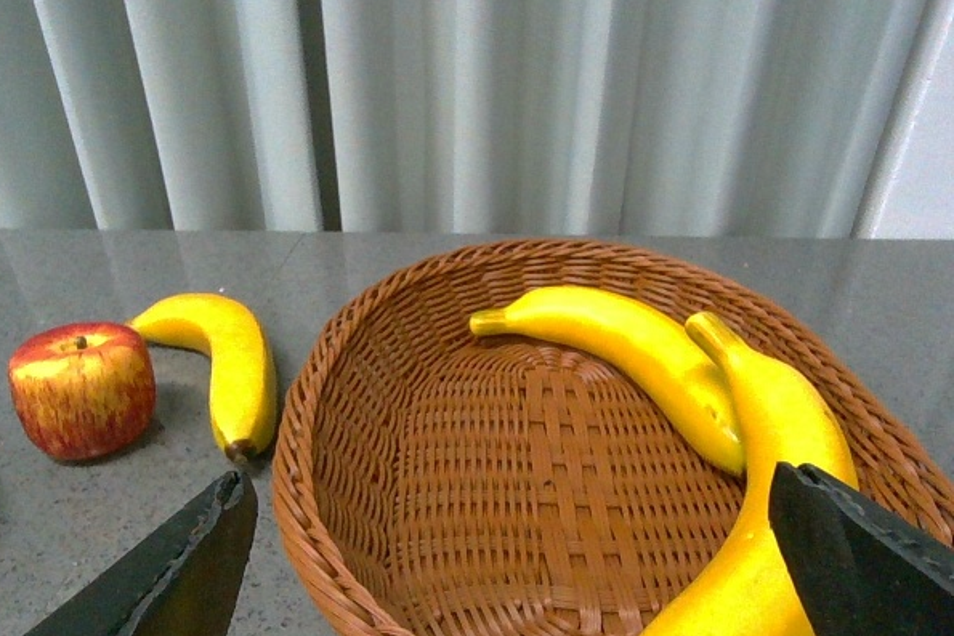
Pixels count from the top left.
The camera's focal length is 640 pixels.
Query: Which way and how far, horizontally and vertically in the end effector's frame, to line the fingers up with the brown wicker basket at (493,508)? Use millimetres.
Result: Right: 15 millimetres, down: 148 millimetres.
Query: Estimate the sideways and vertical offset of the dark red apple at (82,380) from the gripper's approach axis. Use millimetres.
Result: Left: 190 millimetres, down: 109 millimetres.
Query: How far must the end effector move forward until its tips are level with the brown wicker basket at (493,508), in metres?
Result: ~0.143 metres.
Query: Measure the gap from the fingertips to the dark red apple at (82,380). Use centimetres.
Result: ~29.0 centimetres.
